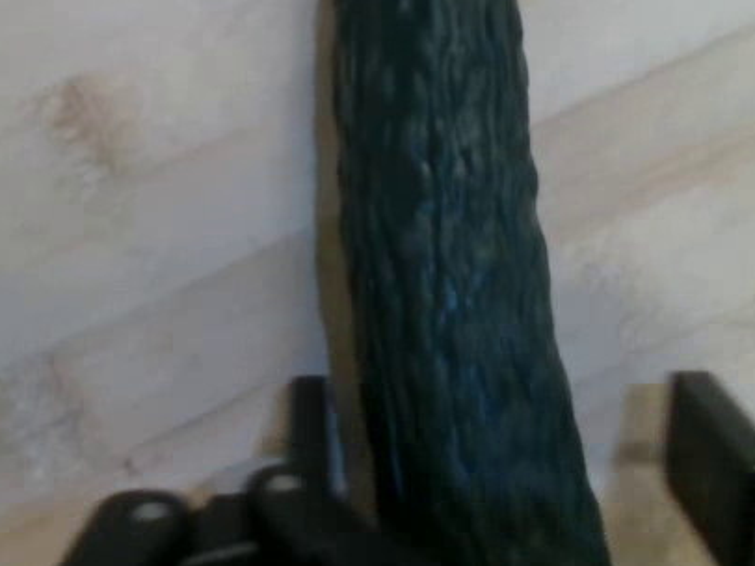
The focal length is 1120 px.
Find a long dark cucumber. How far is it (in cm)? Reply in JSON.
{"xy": [467, 403], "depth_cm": 17.7}
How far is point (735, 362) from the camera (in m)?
0.215
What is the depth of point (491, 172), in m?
0.188
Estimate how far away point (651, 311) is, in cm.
21.7
